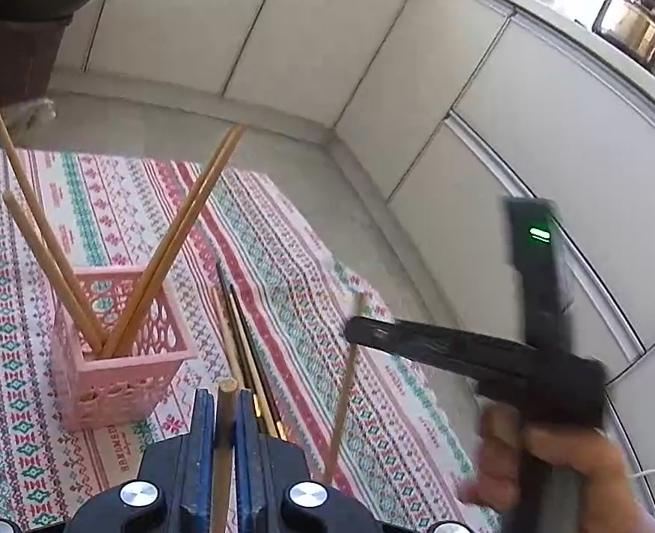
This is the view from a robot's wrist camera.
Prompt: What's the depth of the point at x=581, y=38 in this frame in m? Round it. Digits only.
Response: 0.78

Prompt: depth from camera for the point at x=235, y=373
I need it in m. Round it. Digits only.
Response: 0.39

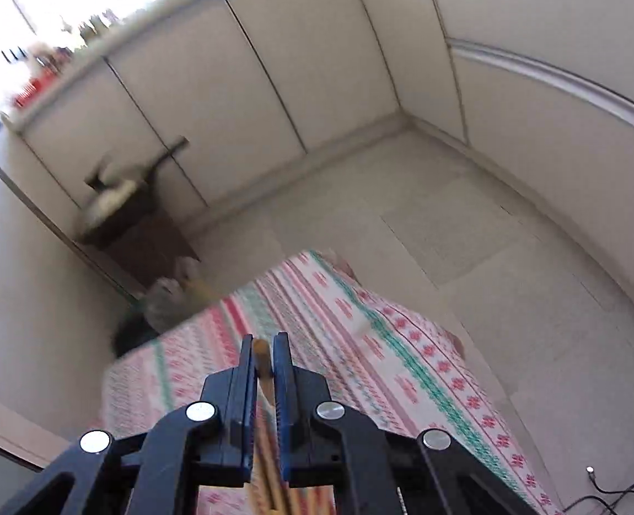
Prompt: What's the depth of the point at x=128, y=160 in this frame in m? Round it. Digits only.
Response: 0.97

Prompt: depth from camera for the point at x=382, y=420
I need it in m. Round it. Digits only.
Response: 0.34

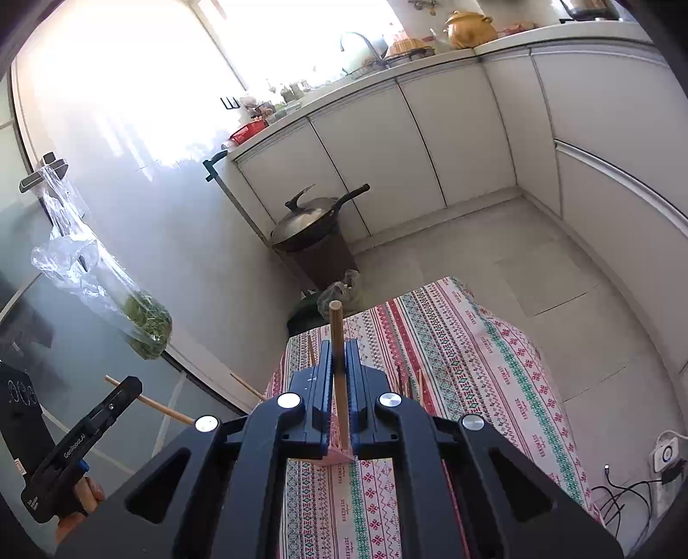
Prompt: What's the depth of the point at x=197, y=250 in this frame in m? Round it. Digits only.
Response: 0.76

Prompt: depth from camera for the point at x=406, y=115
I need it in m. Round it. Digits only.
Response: 0.91

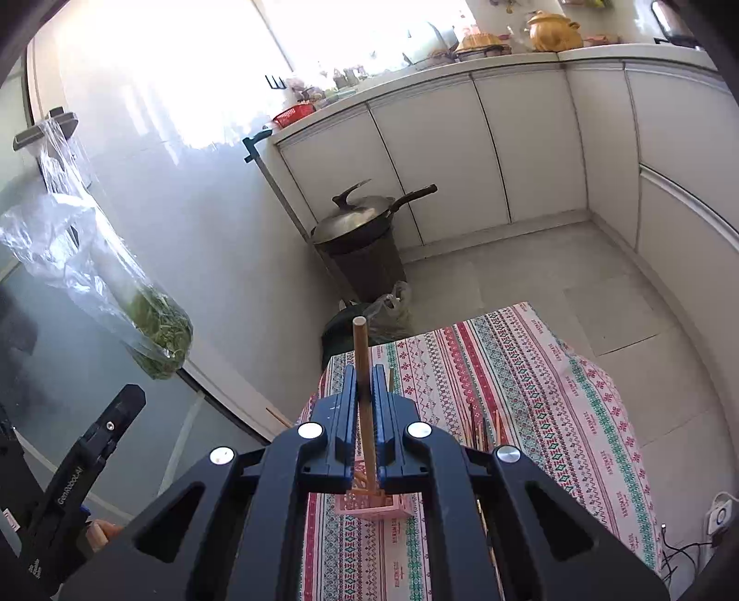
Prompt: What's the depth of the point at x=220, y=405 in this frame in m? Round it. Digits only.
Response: 0.44

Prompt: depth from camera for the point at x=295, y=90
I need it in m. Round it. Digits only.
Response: 1.23

